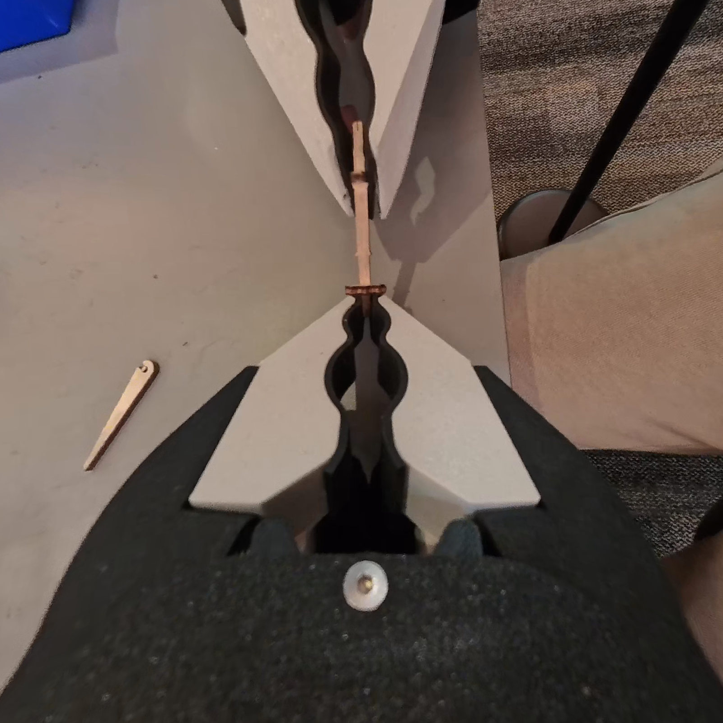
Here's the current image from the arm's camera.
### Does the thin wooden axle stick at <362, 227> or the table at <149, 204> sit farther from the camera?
The table.

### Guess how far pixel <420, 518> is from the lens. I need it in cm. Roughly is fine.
8 centimetres.

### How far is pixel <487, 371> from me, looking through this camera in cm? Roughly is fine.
9 centimetres.

